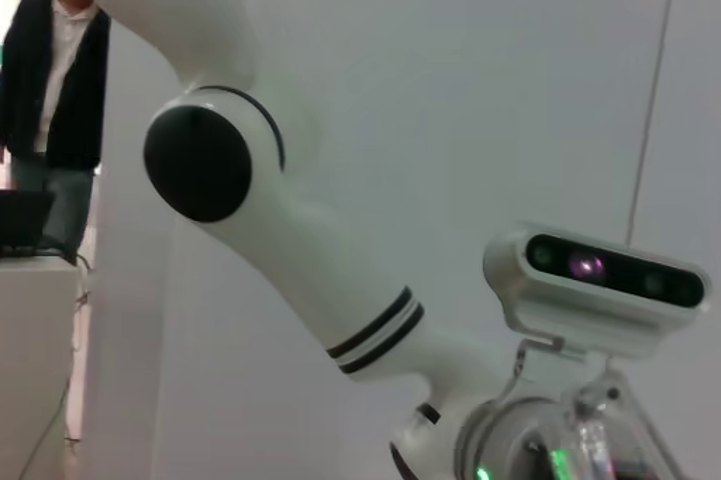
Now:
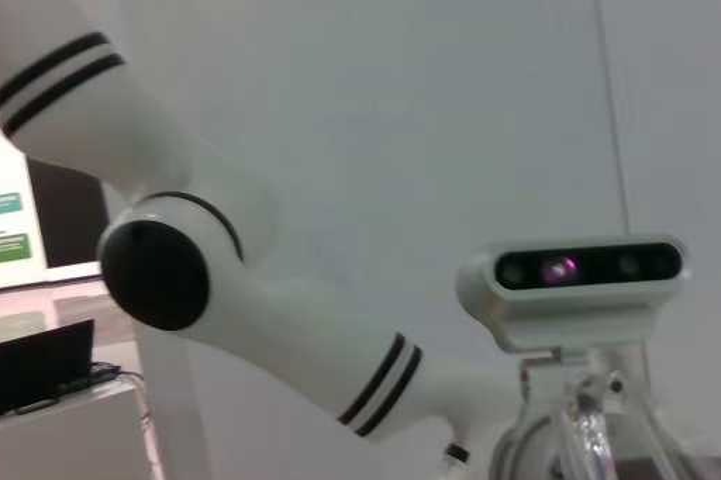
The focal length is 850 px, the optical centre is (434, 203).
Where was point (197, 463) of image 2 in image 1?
[125, 359]
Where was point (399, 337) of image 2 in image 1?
[407, 289]
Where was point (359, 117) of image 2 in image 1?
[403, 71]
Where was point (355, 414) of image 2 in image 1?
[347, 350]
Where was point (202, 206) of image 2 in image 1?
[258, 109]
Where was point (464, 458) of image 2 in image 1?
[434, 419]
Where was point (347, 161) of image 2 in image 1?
[378, 109]
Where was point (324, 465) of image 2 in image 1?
[271, 392]
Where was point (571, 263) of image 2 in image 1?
[599, 264]
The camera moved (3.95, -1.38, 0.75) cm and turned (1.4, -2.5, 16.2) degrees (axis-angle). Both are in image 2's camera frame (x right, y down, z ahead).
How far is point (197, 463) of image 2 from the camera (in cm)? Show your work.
In image 1: (125, 359)
Lens distortion: small
Without the rotation = (125, 359) rotated by (-1.4, 2.5, -16.2) degrees = (222, 452)
Parallax in x = 222 − 197 = 25 px
Pixels from centre = 222 − 434 = -212 px
Depth = (focal length × move right − pixels from centre × move ahead) ÷ parallax = (850 × 3.95 − (-212) × 0.75) ÷ 25 = (3357.5 − (-159)) ÷ 25 = 3516.5 ÷ 25 = 140.7 cm
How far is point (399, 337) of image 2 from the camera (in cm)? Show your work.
In image 1: (407, 289)
Lens distortion: small
Without the rotation = (407, 289) rotated by (-1.4, 2.5, -16.2) degrees = (472, 309)
Parallax in x = 472 − 399 = 73 px
Pixels from centre = 472 − 434 = 38 px
Depth = (focal length × move right − pixels from centre × move ahead) ÷ parallax = (850 × 3.95 − 38 × 0.75) ÷ 73 = (3357.5 − 28.5) ÷ 73 = 3329 ÷ 73 = 45.6 cm
